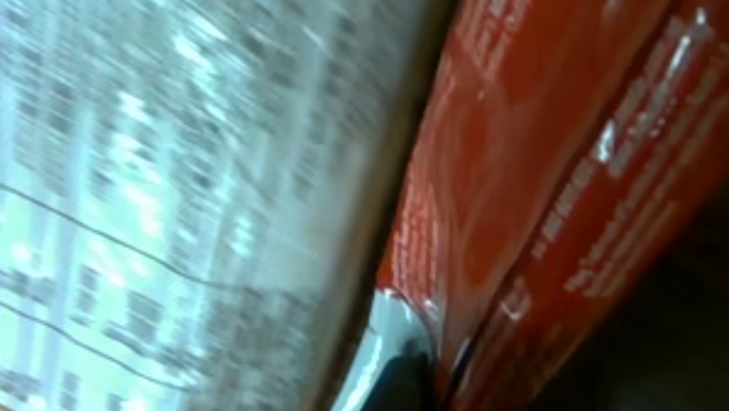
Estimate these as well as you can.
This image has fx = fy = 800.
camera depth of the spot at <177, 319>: 0.09 metres
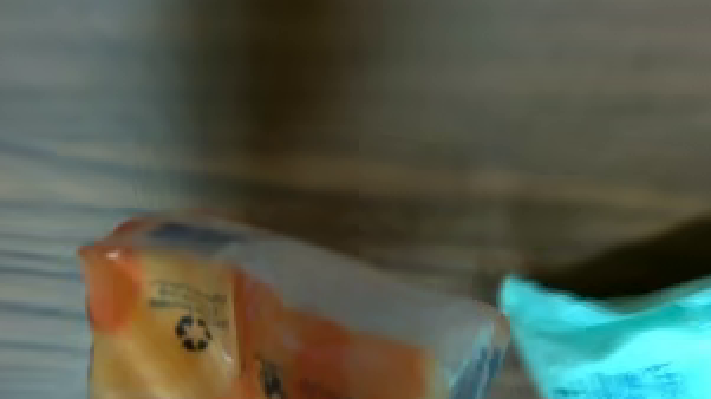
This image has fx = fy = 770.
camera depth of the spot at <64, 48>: 0.14 metres
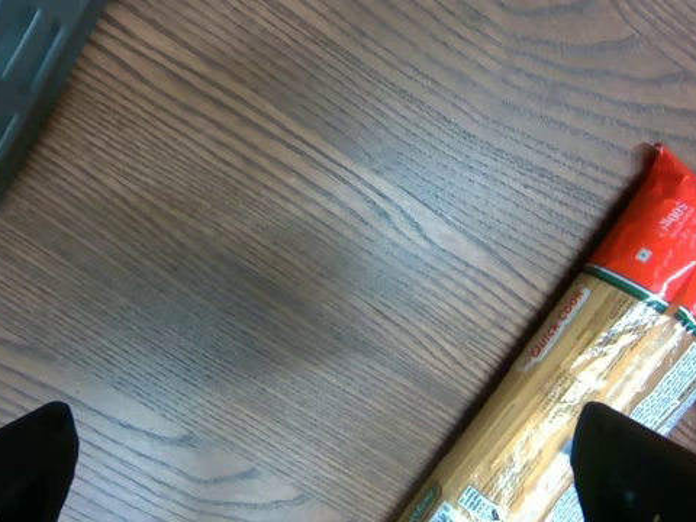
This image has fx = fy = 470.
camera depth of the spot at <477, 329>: 0.25 metres
